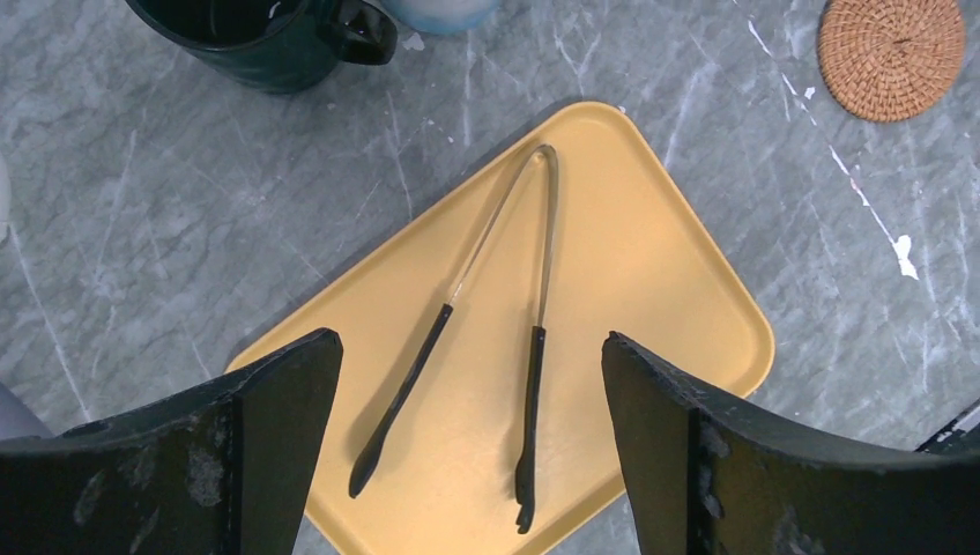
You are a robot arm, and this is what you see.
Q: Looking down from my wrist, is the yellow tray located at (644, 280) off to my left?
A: No
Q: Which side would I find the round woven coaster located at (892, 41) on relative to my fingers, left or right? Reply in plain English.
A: With the gripper as reference, the round woven coaster located at (892, 41) sits to the right.
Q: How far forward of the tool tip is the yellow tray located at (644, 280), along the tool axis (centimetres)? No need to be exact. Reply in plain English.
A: In the pointing direction, the distance still to close between the jaws and the yellow tray located at (644, 280) is 13cm.
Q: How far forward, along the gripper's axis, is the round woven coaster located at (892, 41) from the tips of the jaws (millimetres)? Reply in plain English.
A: The along-axis distance from the fingertips to the round woven coaster located at (892, 41) works out to 249mm.
